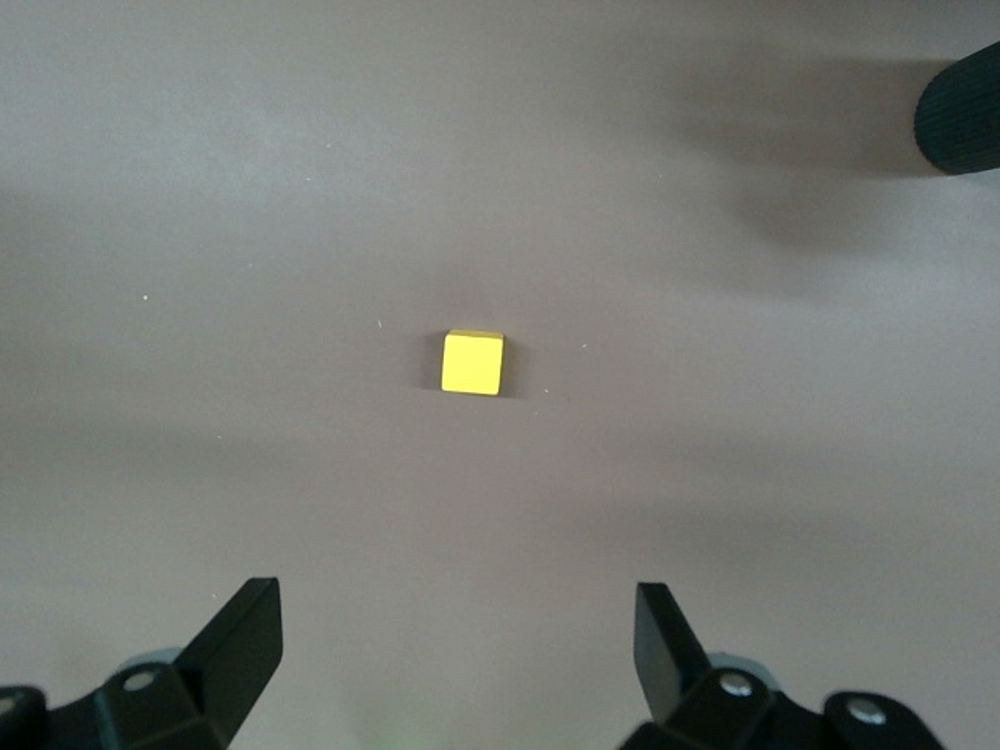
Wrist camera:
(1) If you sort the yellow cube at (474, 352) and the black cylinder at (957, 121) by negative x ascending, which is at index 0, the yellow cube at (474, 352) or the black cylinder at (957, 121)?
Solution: the black cylinder
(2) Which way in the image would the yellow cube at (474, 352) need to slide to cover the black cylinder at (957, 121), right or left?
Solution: right
